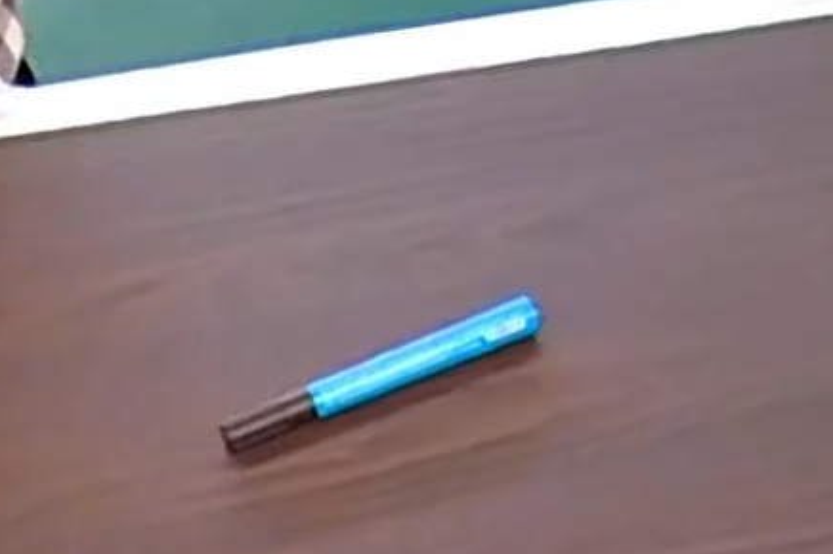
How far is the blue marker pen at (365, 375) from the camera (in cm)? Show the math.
Edge pixels: (222, 438), (541, 311)
Physical size across the line of sight ≈ 16.3 cm
Size in pixels = √((541 − 222)² + (438 − 311)²) = 343 px
Focal length ≈ 1470 px
Depth = focal length × physical size / size in pixels = 1470 × 16.3 / 343 = 69.9 cm
